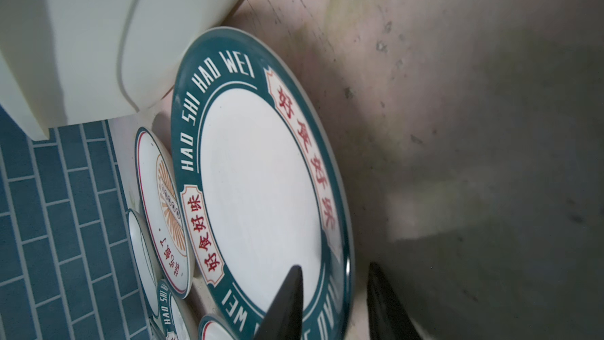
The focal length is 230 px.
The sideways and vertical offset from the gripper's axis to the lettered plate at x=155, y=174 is 0.228 m to the left and 0.082 m down.
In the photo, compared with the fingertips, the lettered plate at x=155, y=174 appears higher.
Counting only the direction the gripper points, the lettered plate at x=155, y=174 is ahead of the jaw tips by 0.185 m.
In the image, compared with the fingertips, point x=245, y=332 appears lower.
